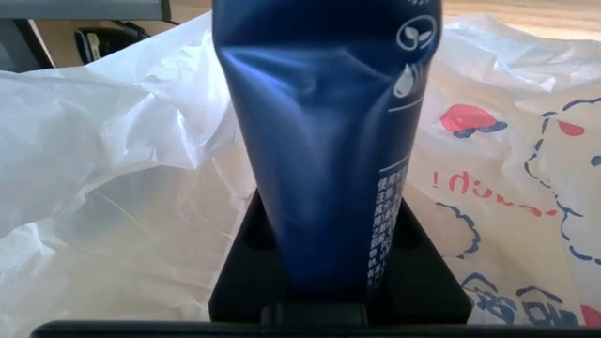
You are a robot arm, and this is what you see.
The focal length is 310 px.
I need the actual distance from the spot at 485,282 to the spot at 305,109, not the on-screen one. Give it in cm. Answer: About 16.1 centimeters, straight-line.
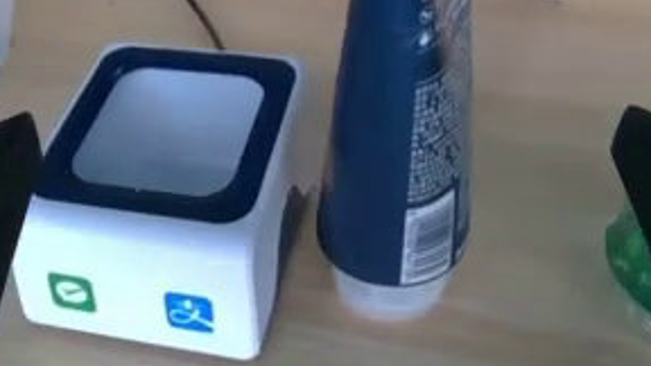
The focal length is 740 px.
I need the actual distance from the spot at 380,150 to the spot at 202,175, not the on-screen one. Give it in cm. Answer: About 7.6 centimeters, straight-line.
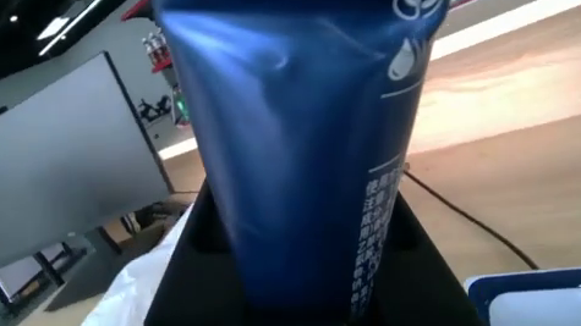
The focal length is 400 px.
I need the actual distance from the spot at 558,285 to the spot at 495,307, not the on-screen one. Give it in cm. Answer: About 3.7 centimeters, straight-line.
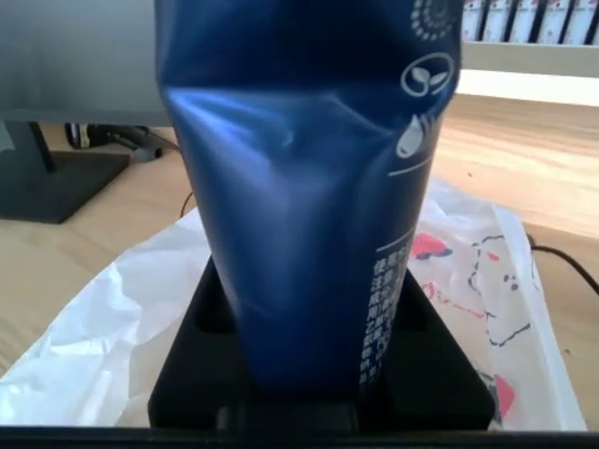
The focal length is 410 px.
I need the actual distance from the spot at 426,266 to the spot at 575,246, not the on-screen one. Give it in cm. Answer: About 21.8 centimeters, straight-line.
